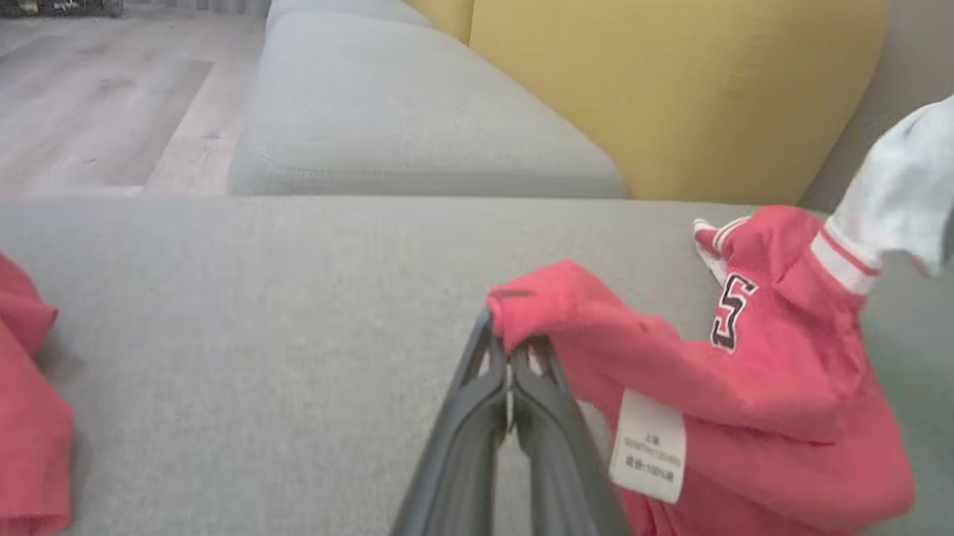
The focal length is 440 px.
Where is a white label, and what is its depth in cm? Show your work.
Location: (648, 445)
Opposite edges: (643, 494), (659, 402)
Size in the image = sqrt((659 - 643)^2 + (494 - 402)^2) = 93 px
Actual size ≈ 2.5 cm
Distance = focal length * actual size / size in the image = 440 * 2.5 / 93 = 11.8 cm
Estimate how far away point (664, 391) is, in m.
0.119
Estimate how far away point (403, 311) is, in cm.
26.3
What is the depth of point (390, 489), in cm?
18.0
